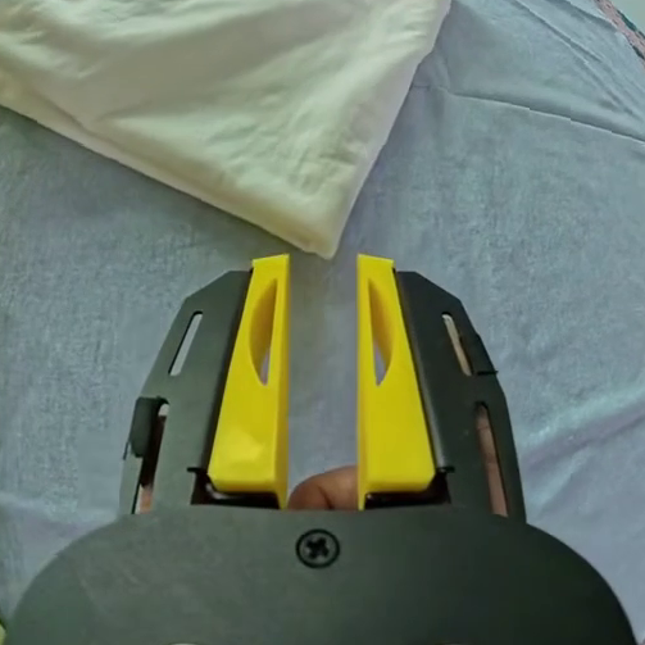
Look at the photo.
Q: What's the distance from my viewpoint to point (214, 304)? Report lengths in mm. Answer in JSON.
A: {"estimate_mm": 95}
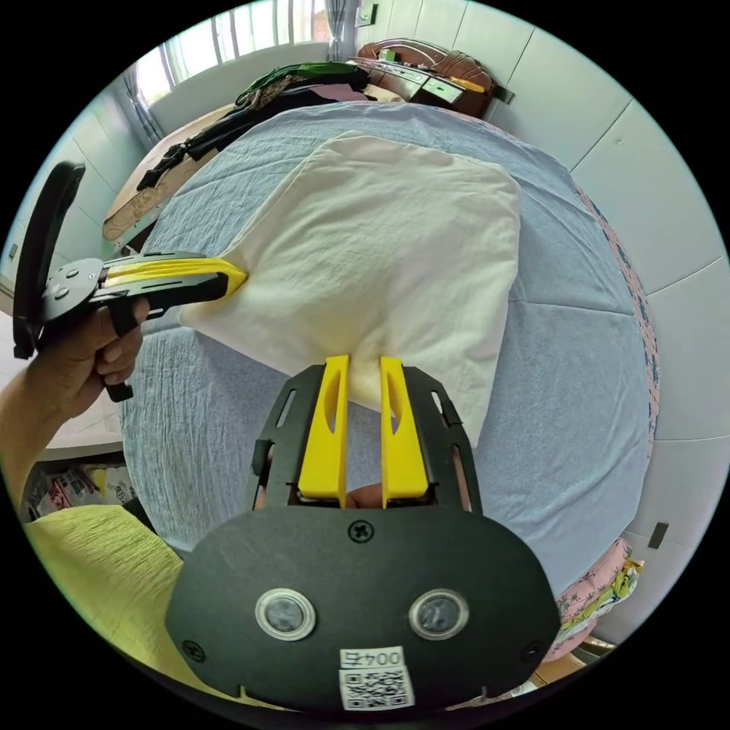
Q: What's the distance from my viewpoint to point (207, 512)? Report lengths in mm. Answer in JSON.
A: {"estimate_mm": 147}
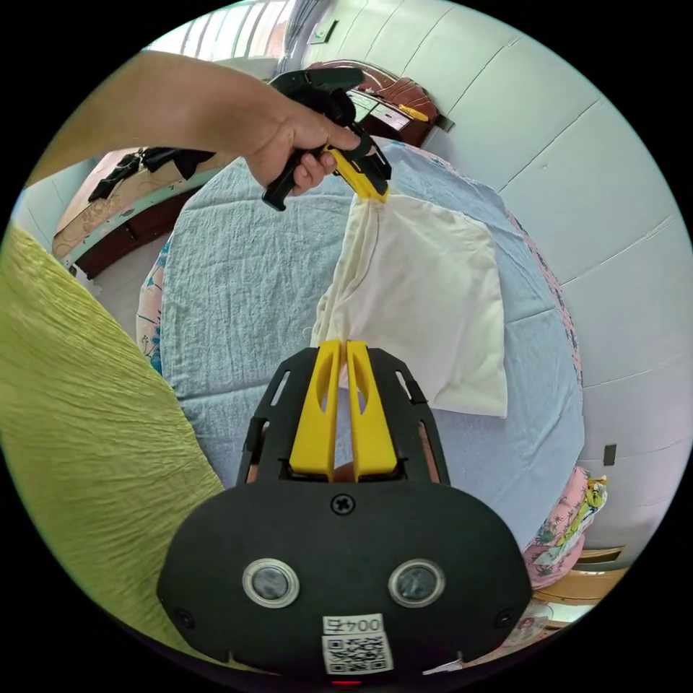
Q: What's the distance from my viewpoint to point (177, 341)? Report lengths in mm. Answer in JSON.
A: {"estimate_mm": 155}
